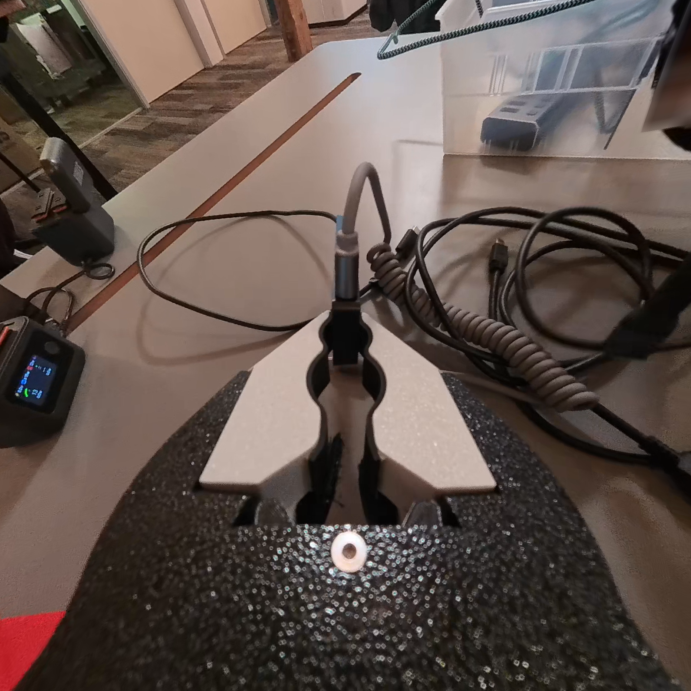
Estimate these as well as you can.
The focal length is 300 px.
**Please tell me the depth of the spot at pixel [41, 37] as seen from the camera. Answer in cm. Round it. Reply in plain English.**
From the viewpoint of this photo, the spot at pixel [41, 37] is 295 cm away.

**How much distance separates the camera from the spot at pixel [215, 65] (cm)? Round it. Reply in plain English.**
The z-distance from the camera to the spot at pixel [215, 65] is 340 cm.

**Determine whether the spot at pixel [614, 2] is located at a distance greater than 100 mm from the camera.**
yep

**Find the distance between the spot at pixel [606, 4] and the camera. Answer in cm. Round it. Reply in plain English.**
The camera sees the spot at pixel [606, 4] at a depth of 18 cm.

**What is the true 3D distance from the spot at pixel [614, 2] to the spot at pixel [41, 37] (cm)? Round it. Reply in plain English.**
Taking depth into account, the spot at pixel [614, 2] and the spot at pixel [41, 37] are 508 cm apart.

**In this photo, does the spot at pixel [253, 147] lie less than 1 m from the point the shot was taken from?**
yep

